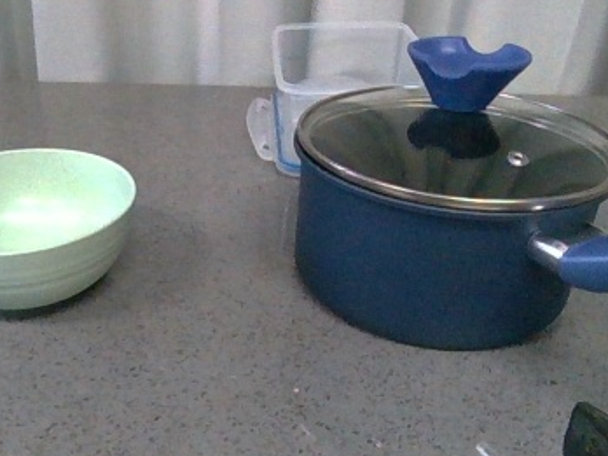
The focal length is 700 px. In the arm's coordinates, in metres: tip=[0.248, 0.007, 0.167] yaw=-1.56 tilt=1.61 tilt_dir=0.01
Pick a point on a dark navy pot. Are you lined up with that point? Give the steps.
Dark navy pot: at (446, 228)
Spot straight below the gripper: below the picture
Gap right in the picture ~ 0.099 m
Gap up in the picture ~ 0.213 m
Picture right, in the arm's axes = (cos(yaw), sin(yaw)) = (cos(-1.56), sin(-1.56)) = (0.011, -1.000)
Picture up, in the arm's axes = (-sin(yaw), cos(yaw)) = (1.000, 0.011)
Move = gap right * picture right + gap up * picture up = 0.099 * (0.011, -1.000) + 0.213 * (1.000, 0.011) = (0.214, -0.097) m
Target = tip + move = (0.248, 0.007) + (0.214, -0.097) = (0.462, -0.090) m
Distance to move = sqrt(0.214**2 + (-0.097)**2) = 0.235 m
Lined up (within 0.02 m)? 0.235 >= 0.02, so no
